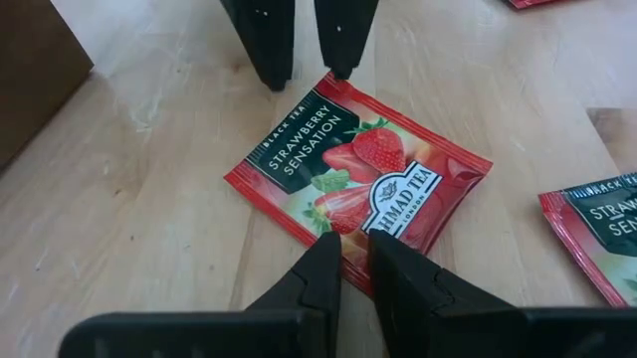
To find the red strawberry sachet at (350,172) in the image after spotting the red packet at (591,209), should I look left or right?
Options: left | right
left
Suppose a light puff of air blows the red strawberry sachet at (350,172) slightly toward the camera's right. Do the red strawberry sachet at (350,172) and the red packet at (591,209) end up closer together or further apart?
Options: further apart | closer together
closer together
